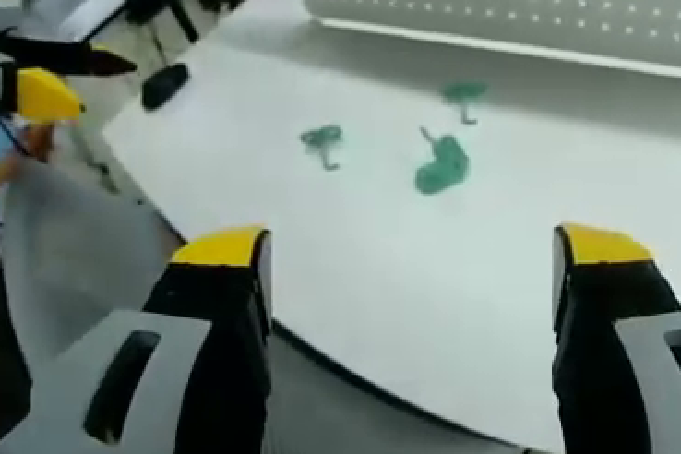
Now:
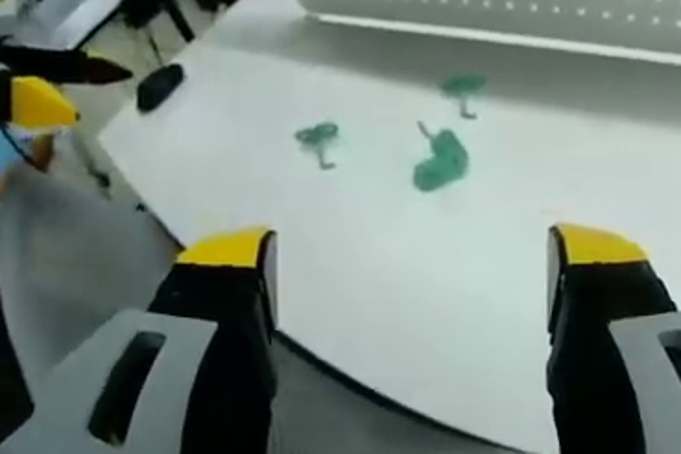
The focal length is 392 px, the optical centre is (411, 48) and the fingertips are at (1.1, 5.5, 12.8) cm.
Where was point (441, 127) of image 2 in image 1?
[442, 133]
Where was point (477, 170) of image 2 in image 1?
[477, 174]
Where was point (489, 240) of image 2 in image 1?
[490, 243]
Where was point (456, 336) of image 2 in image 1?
[459, 336]
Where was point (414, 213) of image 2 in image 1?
[416, 215]
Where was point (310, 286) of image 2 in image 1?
[315, 285]
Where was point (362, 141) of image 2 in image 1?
[365, 144]
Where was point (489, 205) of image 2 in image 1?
[491, 209]
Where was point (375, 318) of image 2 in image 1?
[379, 317]
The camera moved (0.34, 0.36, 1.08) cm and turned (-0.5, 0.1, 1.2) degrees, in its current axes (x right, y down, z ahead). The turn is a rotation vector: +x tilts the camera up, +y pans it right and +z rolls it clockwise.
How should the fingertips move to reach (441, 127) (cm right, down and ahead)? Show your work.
Same point in image 1: (442, 133)
Lens distortion: small
Corrected for the turn = (442, 133) rotated by (0.5, -0.1, -1.2) degrees = (443, 129)
Parallax in x = 443 − 441 = 2 px, too small to triangulate
Estimated depth ≈ 35.9 cm
Right of the camera ≈ 2.8 cm
Down from the camera ≈ 7.4 cm
Offset = (right, down, depth) − fingertips = (2.8, 7.4, 35.9) − (1.1, 5.5, 12.8) = (1.7, 1.9, 23.1) cm
Would the fingertips close on that exact spot? no
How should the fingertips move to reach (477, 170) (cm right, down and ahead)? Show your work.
Same point in image 1: (477, 174)
Lens distortion: small
Corrected for the turn = (477, 174) rotated by (0.5, -0.1, -1.2) degrees = (479, 169)
Parallax in x = 479 − 477 = 2 px, too small to triangulate
Estimated depth ≈ 31.2 cm
Right of the camera ≈ 5.5 cm
Down from the camera ≈ 10.2 cm
Offset = (right, down, depth) − fingertips = (5.5, 10.2, 31.2) − (1.1, 5.5, 12.8) = (4.4, 4.7, 18.4) cm
Would the fingertips close on that exact spot? no
